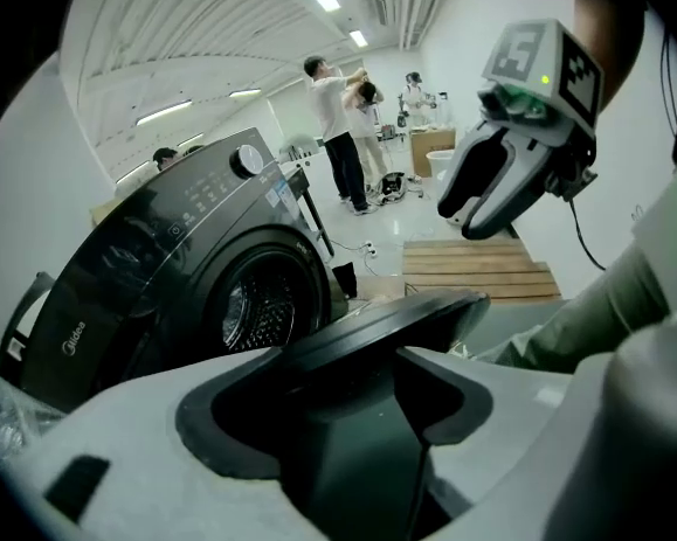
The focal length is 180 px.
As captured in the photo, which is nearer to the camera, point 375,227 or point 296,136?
point 375,227

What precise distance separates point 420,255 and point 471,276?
0.41m

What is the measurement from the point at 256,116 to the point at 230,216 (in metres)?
6.76

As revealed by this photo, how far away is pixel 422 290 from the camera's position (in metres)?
0.99

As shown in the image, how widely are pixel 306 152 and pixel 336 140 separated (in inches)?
66.15

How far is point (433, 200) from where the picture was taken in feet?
6.06

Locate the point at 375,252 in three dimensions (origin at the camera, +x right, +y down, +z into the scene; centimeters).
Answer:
(33.1, -15.5, 153.5)

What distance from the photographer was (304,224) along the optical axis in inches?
19.75

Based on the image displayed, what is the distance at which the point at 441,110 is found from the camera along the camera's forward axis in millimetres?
2404

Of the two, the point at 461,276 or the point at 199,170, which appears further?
the point at 461,276

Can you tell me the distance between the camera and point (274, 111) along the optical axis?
4294 mm

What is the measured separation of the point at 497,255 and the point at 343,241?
1357mm

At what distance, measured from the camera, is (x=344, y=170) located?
1705 millimetres

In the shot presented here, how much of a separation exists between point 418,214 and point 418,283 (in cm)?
104.2

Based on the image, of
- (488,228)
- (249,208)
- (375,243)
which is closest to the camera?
(488,228)

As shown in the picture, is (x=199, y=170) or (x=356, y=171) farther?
(x=356, y=171)

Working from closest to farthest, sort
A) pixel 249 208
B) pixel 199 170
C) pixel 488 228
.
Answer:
pixel 488 228 → pixel 199 170 → pixel 249 208

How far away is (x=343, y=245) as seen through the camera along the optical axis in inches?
68.59

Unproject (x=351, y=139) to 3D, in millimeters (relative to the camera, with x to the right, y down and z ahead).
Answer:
(126, -1324, 1528)

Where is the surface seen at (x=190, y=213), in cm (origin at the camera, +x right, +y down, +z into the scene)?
(-21.6, -8.1, 20.6)

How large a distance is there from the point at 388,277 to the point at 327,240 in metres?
0.76

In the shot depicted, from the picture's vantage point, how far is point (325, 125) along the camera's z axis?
1.38 m

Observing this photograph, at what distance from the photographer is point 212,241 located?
0.24 m
